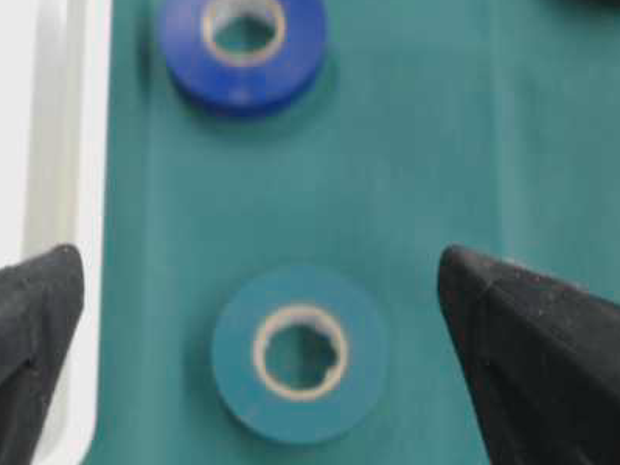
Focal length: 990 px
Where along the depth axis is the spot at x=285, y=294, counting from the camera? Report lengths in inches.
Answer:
15.9 in
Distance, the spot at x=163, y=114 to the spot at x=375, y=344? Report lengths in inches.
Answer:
5.6 in
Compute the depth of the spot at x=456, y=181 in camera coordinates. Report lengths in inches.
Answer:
17.3 in
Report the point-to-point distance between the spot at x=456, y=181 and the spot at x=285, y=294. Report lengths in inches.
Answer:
3.8 in
